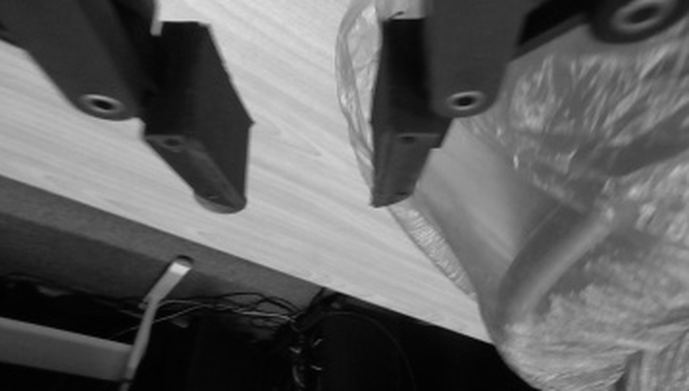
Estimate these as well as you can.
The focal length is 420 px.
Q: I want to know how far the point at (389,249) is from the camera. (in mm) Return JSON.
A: {"value_mm": 453}
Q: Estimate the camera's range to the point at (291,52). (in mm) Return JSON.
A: {"value_mm": 280}
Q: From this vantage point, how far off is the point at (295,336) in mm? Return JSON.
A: {"value_mm": 1945}
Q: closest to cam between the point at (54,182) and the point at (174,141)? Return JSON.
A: {"value": "point at (174,141)"}
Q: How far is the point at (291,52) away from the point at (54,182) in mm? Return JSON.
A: {"value_mm": 265}
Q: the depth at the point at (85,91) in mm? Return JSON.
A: {"value_mm": 63}
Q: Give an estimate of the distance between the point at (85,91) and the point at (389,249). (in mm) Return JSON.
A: {"value_mm": 407}
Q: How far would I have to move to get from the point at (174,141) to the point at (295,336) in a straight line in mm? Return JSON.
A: {"value_mm": 1999}
